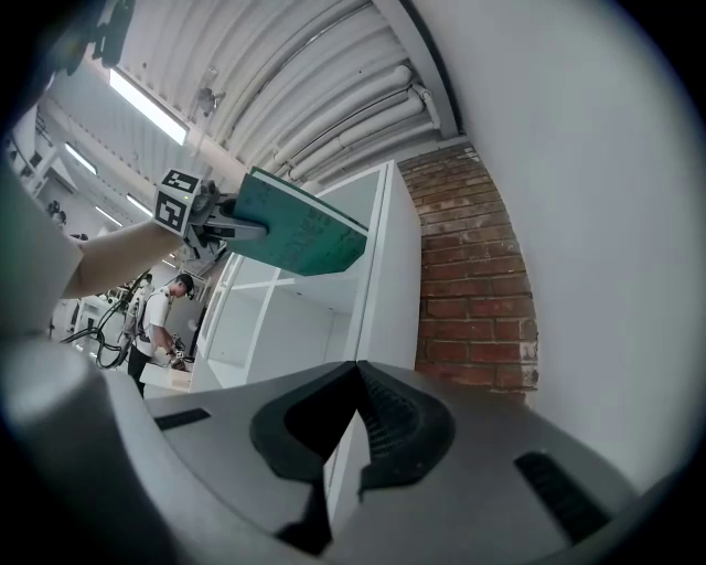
> The spot at [421, 341] closer than 0.2 meters to the lens?
A: No B: Yes
A
> Work out whether the spot at [446, 204] or the spot at [386, 228] is the more distant one.
A: the spot at [386, 228] B: the spot at [446, 204]
B
> please estimate depth for the spot at [438, 211]
A: 0.59 meters B: 4.71 meters C: 2.36 meters D: 1.18 meters
A
> What's the distance from my viewpoint to the spot at [310, 299]?
A: 0.31 meters B: 0.45 meters
B
> Can you tell how far the spot at [458, 249] is from the camera?
A: 0.10 meters B: 0.22 meters C: 0.48 meters
C
